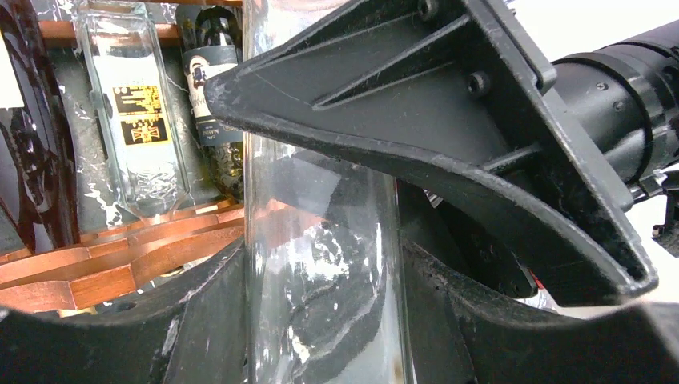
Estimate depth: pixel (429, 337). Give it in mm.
It's roughly 89 millimeters from the lens.
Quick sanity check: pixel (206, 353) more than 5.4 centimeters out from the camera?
yes
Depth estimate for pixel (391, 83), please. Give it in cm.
It's roughly 10 centimeters from the lens.
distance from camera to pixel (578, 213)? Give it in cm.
8 centimeters from the camera.
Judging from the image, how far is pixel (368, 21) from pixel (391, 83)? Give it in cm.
Approximately 2 centimeters.
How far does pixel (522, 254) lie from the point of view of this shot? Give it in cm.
Depth: 9 centimeters.
